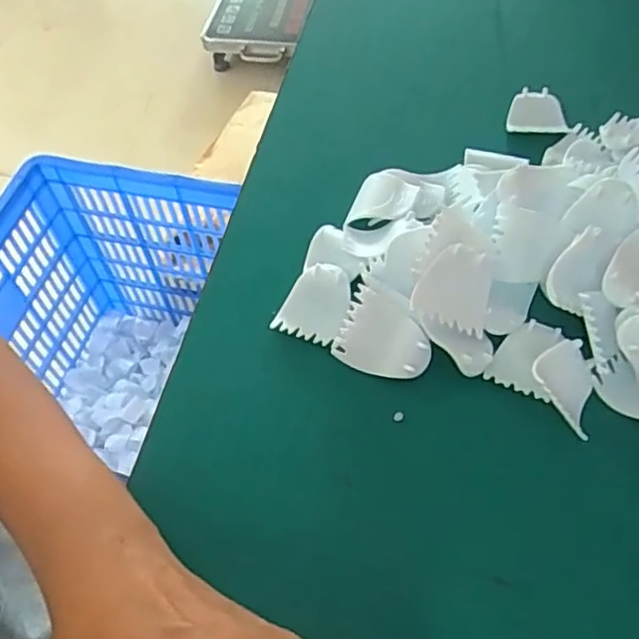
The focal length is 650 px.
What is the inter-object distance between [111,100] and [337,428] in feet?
5.327

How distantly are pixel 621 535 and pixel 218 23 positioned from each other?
1.541m

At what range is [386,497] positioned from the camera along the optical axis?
315 mm

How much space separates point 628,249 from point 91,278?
980 millimetres

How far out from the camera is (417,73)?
852 mm

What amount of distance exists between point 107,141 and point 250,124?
1.794 ft

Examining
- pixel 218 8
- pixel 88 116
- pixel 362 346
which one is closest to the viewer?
pixel 362 346

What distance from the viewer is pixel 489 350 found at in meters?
0.339

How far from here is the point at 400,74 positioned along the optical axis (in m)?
0.843

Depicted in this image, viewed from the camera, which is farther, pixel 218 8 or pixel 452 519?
pixel 218 8

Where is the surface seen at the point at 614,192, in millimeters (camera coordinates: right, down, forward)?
(153, -66, 336)

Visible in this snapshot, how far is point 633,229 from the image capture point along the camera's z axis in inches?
13.28

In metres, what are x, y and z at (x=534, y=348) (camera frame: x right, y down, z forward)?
(0.112, 0.015, 0.340)

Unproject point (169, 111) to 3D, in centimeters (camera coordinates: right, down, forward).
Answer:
(-38.9, -54.1, 168.3)

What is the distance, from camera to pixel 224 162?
135.8 centimetres

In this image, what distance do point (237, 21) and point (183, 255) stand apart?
2.580 ft

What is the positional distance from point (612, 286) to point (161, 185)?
0.696 metres

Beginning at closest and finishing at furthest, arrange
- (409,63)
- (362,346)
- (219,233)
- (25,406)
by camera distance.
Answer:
1. (25,406)
2. (362,346)
3. (409,63)
4. (219,233)

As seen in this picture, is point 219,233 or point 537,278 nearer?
point 537,278

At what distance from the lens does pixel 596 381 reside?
1.072 feet

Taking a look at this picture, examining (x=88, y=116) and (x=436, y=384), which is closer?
(x=436, y=384)

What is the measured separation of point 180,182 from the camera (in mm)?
887

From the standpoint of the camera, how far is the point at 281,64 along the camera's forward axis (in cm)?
154.2
